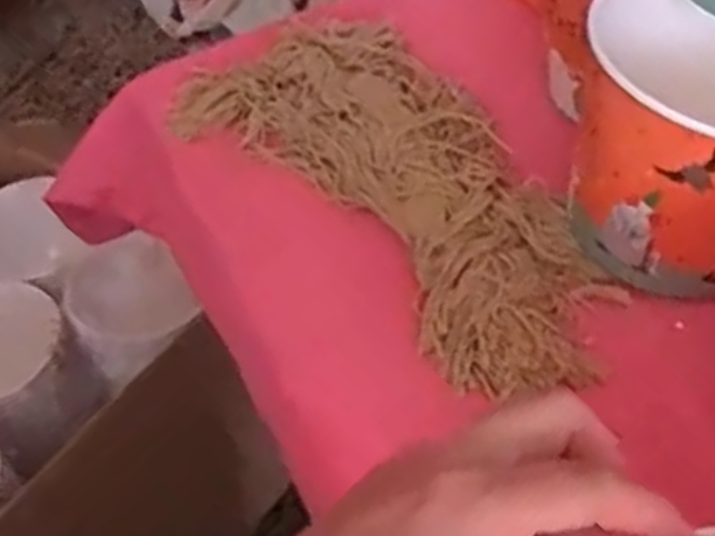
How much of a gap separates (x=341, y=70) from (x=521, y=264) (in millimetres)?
209

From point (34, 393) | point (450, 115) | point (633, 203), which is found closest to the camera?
point (633, 203)

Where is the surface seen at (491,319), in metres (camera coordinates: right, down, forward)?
(0.076, 0.029, 0.568)

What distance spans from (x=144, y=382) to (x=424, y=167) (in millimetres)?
492

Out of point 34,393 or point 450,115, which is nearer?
point 450,115

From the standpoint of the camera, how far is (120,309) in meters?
1.098

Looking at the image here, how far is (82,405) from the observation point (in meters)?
1.030

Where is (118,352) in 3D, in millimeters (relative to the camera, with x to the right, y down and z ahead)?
(-243, 86, 1040)

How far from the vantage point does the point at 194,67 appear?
803mm

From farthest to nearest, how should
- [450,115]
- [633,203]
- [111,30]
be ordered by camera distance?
[111,30] > [450,115] > [633,203]

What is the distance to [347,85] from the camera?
2.326 ft

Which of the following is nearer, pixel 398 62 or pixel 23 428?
pixel 398 62

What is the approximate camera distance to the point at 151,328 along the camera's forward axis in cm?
104.1

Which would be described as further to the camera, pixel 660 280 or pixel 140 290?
pixel 140 290

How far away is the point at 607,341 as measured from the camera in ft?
1.961

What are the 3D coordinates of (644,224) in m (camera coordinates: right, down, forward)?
(0.162, -0.024, 0.564)

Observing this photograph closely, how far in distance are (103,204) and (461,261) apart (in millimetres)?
392

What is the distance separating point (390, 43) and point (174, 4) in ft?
2.328

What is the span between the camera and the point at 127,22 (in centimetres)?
222.2

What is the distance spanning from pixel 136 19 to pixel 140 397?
4.554 feet

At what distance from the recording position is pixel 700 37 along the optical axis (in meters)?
0.575

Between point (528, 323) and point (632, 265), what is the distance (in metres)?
0.078

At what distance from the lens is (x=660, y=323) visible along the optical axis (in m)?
0.594
